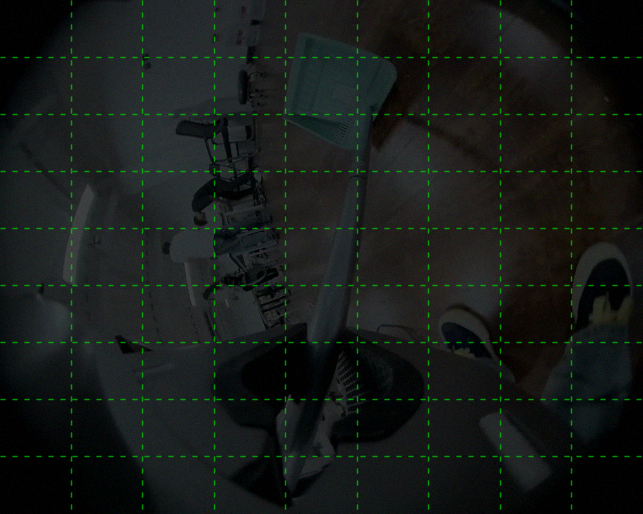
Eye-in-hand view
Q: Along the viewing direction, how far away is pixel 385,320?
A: Approx. 48.6 centimeters
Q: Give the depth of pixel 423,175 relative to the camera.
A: Approx. 26.0 centimeters
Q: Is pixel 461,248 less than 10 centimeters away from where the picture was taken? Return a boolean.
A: False
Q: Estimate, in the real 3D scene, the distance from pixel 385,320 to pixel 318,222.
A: Approx. 54.8 centimeters
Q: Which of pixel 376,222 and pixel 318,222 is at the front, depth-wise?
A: Pixel 376,222
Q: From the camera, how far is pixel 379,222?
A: Approx. 41.4 centimeters
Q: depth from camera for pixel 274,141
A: Approx. 104.9 centimeters
